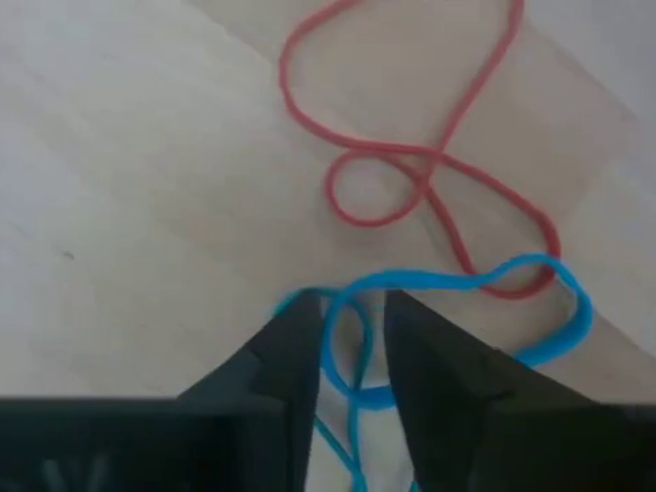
Could you work out the distance between the spot at [142, 309] and the spot at [226, 48]? I need it in millimeters. Number only. -> 67
What distance separates the spot at [470, 89] from the camera? I need it in millimeters. Number only. -> 111
is the spot at [142, 309] nearer to camera compared to the spot at [422, 447]
(yes/no) -> no
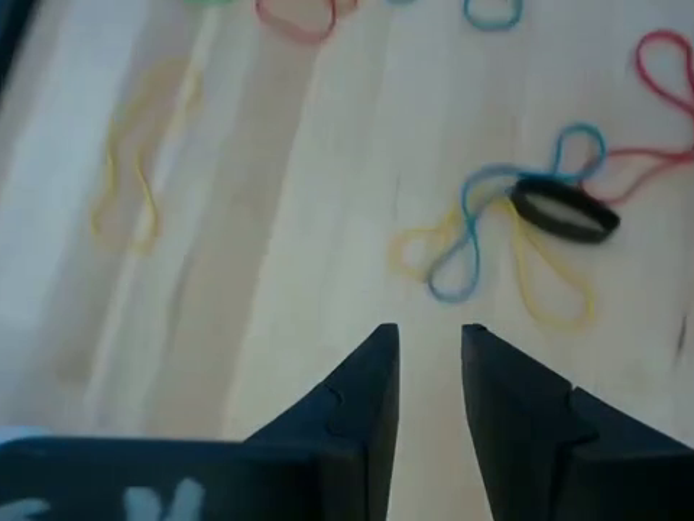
Could you work out the distance between the spot at [327, 217] and the spot at [573, 68]? I need it in millimeters. Number only. -> 178
What distance separates the spot at [573, 68] from the camera? I need it in millimeters. Number only. -> 282
is the spot at [327, 217] nearer to camera compared to the spot at [645, 287]
(yes/no) -> no
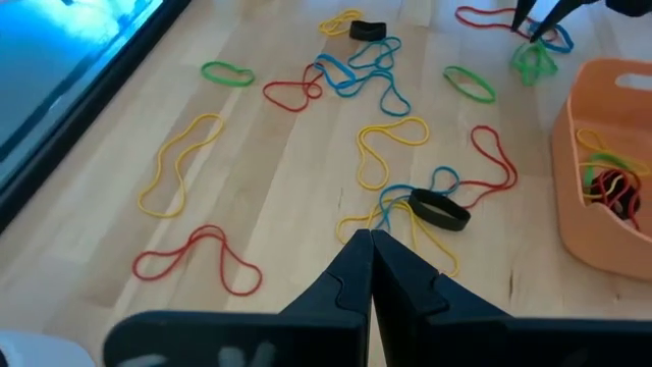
Could you work out the distance between the bin at [611, 173] and the spot at [250, 102]? I need it in millimeters. Number only. -> 393
What distance separates the bin at [611, 173] from the camera? I need it in millimeters. Number only. -> 313
is the spot at [571, 309] nearer to camera compared to the spot at [617, 127]
(yes/no) -> yes
